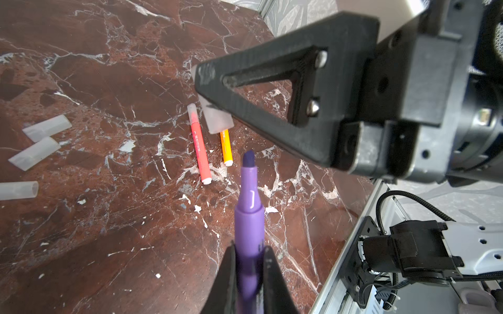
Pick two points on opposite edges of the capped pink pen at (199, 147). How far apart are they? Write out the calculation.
Actual size ≈ 13.6 cm
Endpoints: (190, 104), (207, 184)
Apparent size = √((207 − 190)² + (184 − 104)²) = 82 px
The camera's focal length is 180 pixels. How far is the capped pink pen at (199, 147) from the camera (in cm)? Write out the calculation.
Depth = focal length × actual size ÷ apparent size = 180 × 13.6 ÷ 82 = 29.9 cm
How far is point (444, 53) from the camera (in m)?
0.06
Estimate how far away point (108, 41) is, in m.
0.29
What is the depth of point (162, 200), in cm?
23.5
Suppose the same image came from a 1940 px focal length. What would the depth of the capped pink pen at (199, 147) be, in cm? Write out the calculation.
Depth = focal length × actual size ÷ apparent size = 1940 × 13.6 ÷ 82 = 321.8 cm
